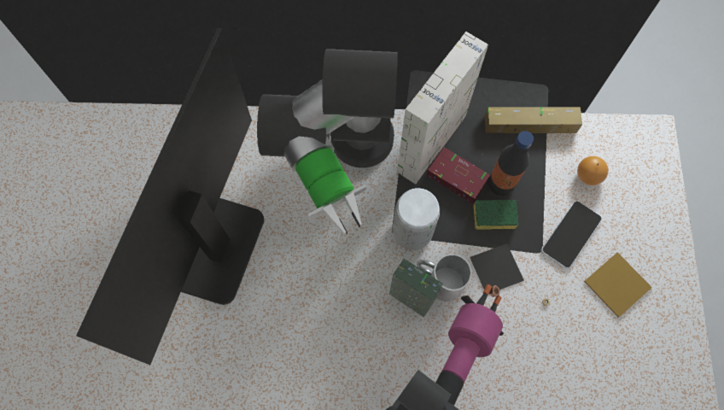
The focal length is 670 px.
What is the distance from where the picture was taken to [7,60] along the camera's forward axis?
8.351 feet

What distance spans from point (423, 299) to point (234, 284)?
0.408 metres

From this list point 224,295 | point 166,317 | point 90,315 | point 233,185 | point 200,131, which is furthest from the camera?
point 233,185

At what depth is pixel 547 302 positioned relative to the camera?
4.581 ft

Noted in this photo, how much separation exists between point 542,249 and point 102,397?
3.129 ft

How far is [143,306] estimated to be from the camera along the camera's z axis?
3.721ft

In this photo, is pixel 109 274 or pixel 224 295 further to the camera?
pixel 224 295

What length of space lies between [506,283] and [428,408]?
47.1cm

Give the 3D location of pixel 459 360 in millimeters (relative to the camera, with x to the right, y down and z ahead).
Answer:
(171, 273, 1167)

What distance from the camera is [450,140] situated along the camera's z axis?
1.526 meters

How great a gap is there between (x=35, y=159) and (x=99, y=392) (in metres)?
0.552

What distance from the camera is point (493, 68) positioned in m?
1.977

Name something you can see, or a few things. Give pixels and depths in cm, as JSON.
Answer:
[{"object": "mug", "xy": [449, 275], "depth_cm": 141.4}, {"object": "box", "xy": [414, 287], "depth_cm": 123.4}]

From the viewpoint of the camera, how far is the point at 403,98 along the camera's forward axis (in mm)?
2158

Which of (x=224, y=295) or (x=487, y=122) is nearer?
(x=224, y=295)

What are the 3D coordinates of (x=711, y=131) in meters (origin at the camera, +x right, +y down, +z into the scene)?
(1.283, -0.268, 2.449)

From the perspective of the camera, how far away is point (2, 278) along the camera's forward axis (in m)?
1.413

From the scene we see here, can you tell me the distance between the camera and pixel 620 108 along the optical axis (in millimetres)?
2481
